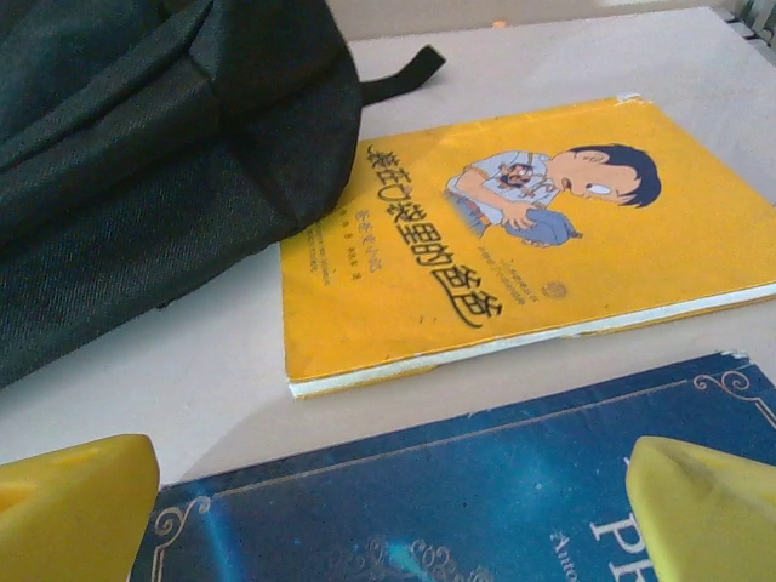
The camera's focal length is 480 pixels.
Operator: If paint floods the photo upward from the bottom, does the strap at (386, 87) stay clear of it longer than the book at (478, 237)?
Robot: Yes
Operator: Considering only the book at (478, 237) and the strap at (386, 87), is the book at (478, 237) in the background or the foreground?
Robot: The foreground
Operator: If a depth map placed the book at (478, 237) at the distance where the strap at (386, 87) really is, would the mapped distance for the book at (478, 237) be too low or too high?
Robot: Too high
